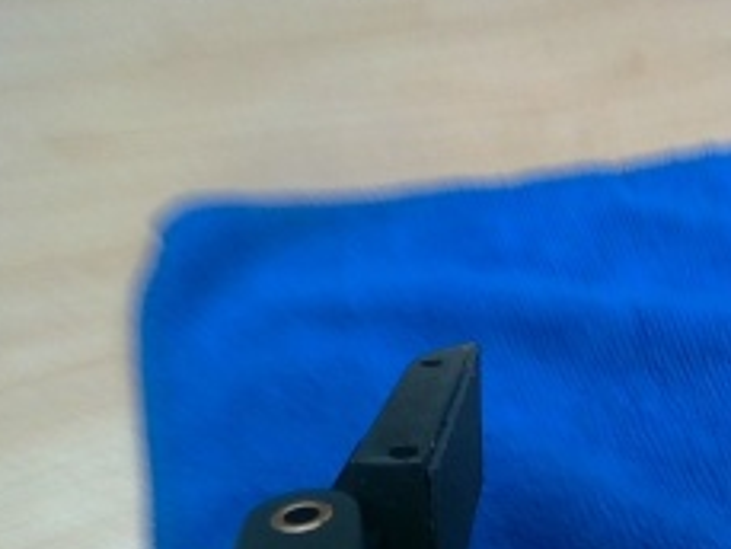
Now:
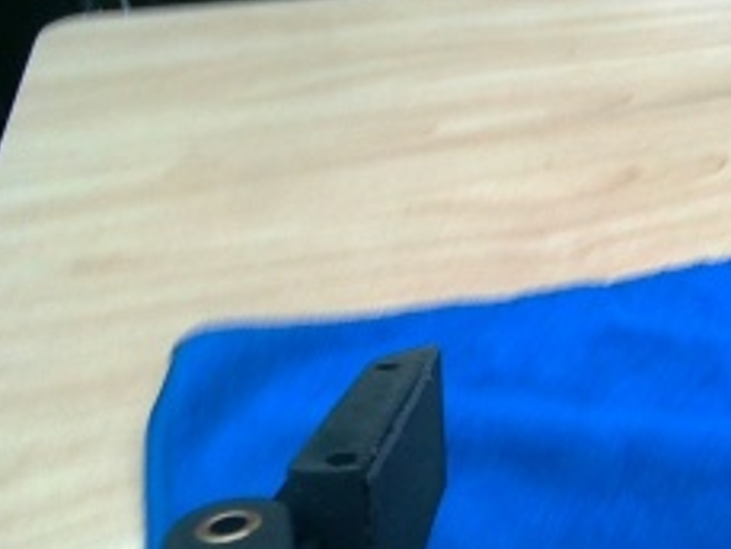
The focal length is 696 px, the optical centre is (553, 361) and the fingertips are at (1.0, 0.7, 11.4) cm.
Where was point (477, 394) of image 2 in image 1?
[481, 273]
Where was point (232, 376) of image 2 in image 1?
[224, 258]
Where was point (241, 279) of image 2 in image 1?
[227, 156]
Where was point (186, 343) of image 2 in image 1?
[173, 221]
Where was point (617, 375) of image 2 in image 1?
[625, 257]
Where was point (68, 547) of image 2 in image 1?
[56, 420]
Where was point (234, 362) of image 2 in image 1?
[225, 242]
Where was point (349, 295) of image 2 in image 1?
[344, 171]
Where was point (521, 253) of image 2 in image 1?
[522, 133]
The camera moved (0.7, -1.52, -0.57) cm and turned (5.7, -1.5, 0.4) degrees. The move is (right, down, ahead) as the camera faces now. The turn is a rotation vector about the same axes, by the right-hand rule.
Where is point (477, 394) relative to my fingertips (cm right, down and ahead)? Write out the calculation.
Match in image 1: (481, 273)
Lens distortion: small
With the camera's turn undone = (481, 273) rotated by (-5.7, 1.5, -0.4) degrees = (499, 343)
Parallax in y = 343 − 394 = -51 px
Pixels from centre = 343 − 361 = -18 px
Depth = (focal length × move down − pixels from centre × move ahead) ÷ parallax = (696 × (-1.52) − (-18) × (-0.57)) ÷ (-51) = (-1057.92 − 10.26) ÷ (-51) = -1068.18 ÷ (-51) = 20.9 cm
Right of the camera = (x − centre x) × depth ÷ focal length = (477 − 553) × 20.9 ÷ 696 = -2.3 cm
Down from the camera = (y − centre y) × depth ÷ focal length = (394 − 361) × 20.9 ÷ 696 = 1.0 cm
Offset = (right, down, depth) − fingertips = (-2.3, 1.0, 20.9) − (1.0, 0.7, 11.4) = (-3.3, 0.3, 9.5) cm
Would the fingertips close on that exact spot? no
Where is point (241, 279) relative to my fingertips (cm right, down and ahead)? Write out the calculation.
Match in image 1: (227, 156)
Lens distortion: small
With the camera's turn undone = (227, 156) rotated by (-5.7, 1.5, -0.4) degrees = (255, 233)
Parallax in y = 233 − 279 = -46 px
Pixels from centre = 233 − 361 = -128 px
Depth = (focal length × move down − pixels from centre × move ahead) ÷ parallax = (696 × (-1.52) − (-128) × (-0.57)) ÷ (-46) = (-1057.92 − 72.96) ÷ (-46) = -1130.88 ÷ (-46) = 24.6 cm
Right of the camera = (x − centre x) × depth ÷ focal length = (241 − 553) × 24.6 ÷ 696 = -11.0 cm
Down from the camera = (y − centre y) × depth ÷ focal length = (279 − 361) × 24.6 ÷ 696 = -2.9 cm
Offset = (right, down, depth) − fingertips = (-11.0, -2.9, 24.6) − (1.0, 0.7, 11.4) = (-12.0, -3.6, 13.2) cm
Would the fingertips close on that exact spot? no
